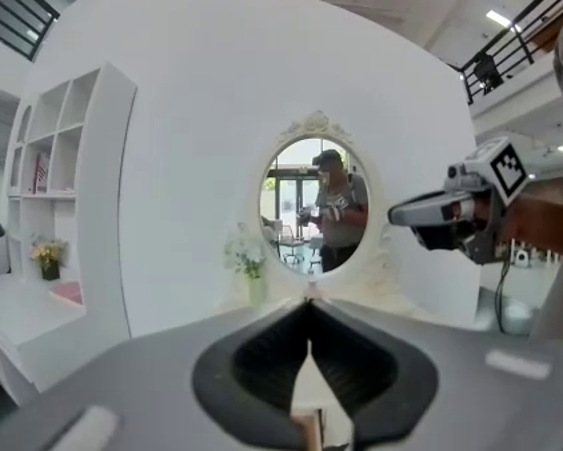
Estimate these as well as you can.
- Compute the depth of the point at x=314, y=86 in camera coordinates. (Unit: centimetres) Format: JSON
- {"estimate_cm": 77.7}
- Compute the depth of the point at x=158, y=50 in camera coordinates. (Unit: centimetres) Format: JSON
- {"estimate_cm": 83.2}
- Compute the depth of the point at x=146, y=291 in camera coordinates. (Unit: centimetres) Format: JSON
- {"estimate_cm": 93.1}
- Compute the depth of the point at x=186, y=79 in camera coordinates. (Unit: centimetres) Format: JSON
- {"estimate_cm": 82.9}
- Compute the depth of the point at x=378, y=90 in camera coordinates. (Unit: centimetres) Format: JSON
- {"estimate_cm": 76.1}
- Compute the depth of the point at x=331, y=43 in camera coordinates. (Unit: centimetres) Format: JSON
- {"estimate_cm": 75.8}
